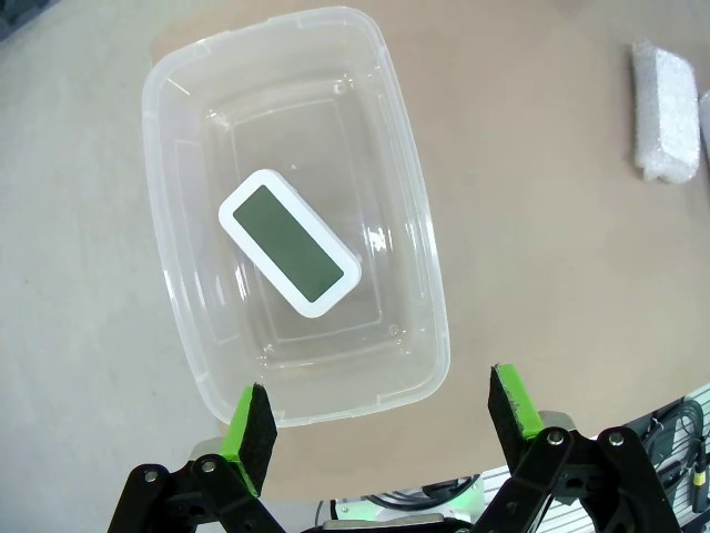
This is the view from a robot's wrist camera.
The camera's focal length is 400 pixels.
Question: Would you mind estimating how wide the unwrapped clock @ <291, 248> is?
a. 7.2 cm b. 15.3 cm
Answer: a

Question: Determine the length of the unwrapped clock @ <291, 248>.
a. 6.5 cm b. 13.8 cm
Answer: b

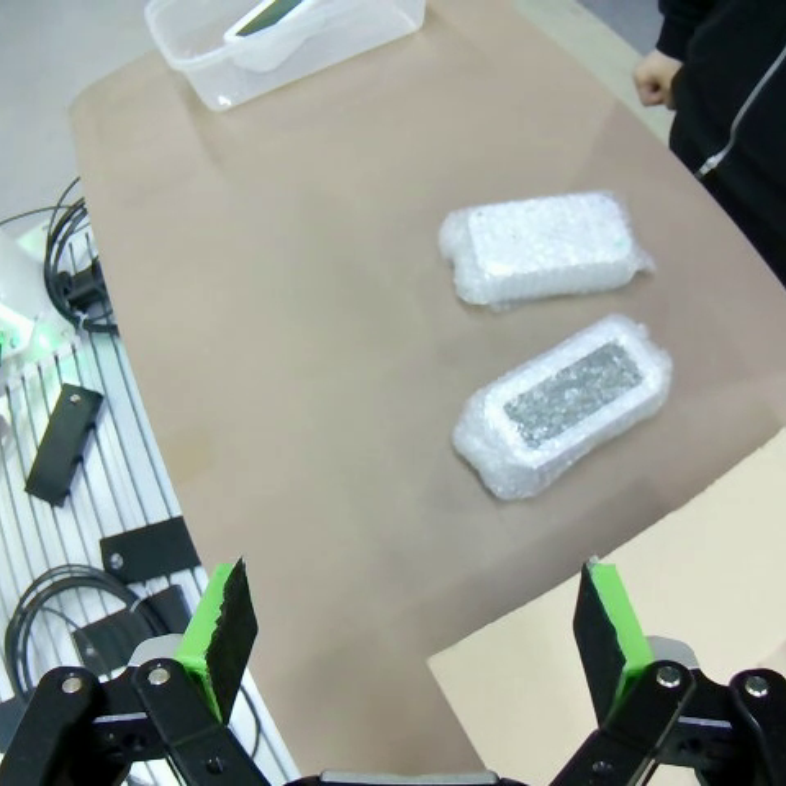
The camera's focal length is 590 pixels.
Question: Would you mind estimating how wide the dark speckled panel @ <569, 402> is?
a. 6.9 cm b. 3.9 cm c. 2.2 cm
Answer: b

